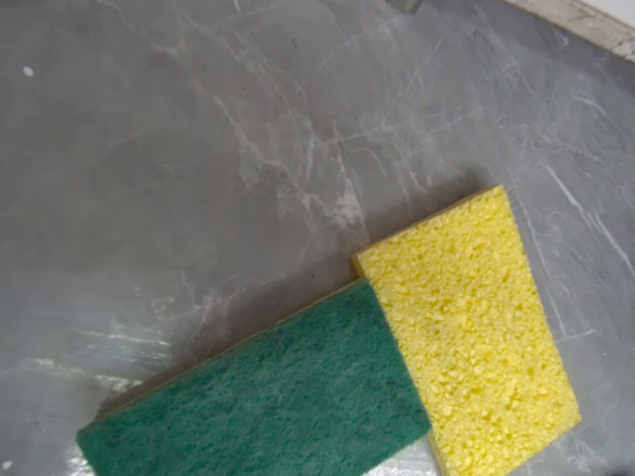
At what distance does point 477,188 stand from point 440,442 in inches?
4.49

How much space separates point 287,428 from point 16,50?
6.35 inches

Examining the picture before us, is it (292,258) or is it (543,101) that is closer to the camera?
(292,258)

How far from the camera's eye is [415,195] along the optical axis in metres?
0.21

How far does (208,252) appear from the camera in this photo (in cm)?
19.3

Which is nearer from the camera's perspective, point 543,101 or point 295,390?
point 295,390

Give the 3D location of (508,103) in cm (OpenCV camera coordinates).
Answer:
(9.9, -6.5, 21.5)

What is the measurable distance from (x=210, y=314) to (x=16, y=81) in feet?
0.34

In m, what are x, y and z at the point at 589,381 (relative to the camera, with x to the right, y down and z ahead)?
(0.149, 0.074, 0.217)

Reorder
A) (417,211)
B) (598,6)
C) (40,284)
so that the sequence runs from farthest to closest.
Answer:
(417,211) > (40,284) > (598,6)

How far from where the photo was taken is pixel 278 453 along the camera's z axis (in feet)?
0.57

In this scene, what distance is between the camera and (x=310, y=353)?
7.01 inches

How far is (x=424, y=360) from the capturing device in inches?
7.38

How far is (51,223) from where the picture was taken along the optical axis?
186 mm

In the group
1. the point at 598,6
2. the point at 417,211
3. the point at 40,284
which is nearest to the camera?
the point at 598,6

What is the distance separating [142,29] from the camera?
192 mm

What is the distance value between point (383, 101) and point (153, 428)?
15.4cm

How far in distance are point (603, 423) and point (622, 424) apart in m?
0.01

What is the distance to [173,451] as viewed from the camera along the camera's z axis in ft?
0.56

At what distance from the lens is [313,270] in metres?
0.20

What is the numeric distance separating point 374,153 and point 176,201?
0.277ft

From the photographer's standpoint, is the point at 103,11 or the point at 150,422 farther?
the point at 103,11

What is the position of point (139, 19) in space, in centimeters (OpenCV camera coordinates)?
(-6.5, -7.9, 19.2)
